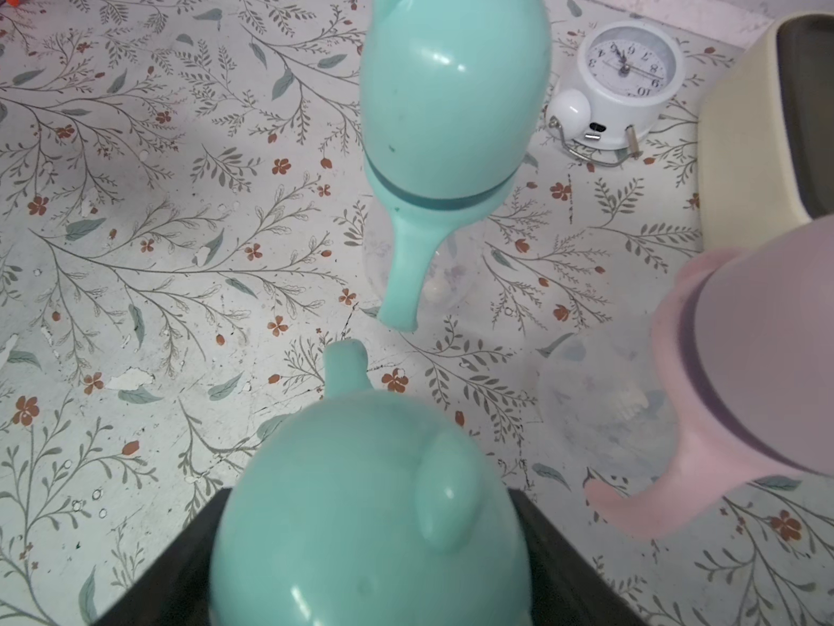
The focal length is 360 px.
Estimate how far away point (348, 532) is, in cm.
6.1
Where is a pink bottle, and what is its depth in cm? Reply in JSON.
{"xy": [767, 336], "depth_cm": 10.2}
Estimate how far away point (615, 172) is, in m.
0.30
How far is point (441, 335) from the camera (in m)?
0.26
